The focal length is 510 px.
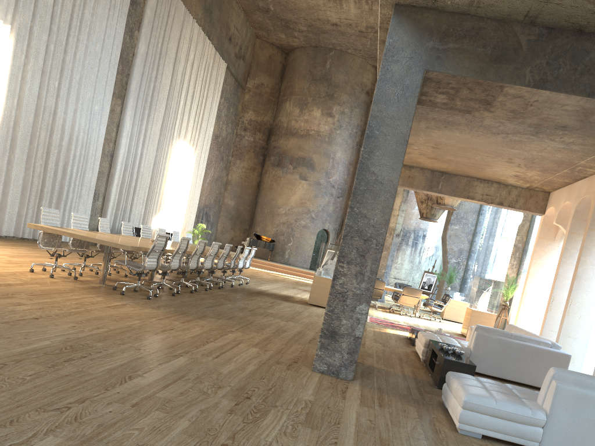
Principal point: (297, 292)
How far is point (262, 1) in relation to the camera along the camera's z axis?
22.5 meters

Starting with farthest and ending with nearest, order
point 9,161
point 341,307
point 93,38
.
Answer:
point 93,38, point 9,161, point 341,307

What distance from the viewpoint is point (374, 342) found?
850 centimetres

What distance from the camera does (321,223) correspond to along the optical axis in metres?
26.9

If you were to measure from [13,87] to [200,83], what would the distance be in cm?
1060

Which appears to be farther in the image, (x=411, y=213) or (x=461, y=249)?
(x=411, y=213)

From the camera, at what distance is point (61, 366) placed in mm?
3801

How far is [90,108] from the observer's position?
45.6 feet

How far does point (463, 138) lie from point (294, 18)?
17515 mm

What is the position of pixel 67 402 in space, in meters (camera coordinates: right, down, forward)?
(-1.42, 0.68, 3.15)

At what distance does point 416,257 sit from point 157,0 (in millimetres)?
16255

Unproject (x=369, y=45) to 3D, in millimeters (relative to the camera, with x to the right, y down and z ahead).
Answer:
(3475, -11871, 24527)

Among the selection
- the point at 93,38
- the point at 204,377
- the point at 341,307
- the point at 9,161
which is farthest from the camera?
the point at 93,38

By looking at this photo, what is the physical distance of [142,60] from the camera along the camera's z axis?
15.9m

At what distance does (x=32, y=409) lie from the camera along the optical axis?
295cm

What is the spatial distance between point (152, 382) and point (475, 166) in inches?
377

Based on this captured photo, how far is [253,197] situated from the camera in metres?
28.4

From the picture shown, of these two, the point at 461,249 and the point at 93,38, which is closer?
the point at 93,38

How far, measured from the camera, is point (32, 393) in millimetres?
3175

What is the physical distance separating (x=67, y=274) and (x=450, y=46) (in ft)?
21.9

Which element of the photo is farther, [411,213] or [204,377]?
[411,213]

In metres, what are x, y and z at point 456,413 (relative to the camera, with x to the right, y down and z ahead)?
(1.38, 1.05, 4.42)

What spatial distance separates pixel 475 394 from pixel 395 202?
15.2 m
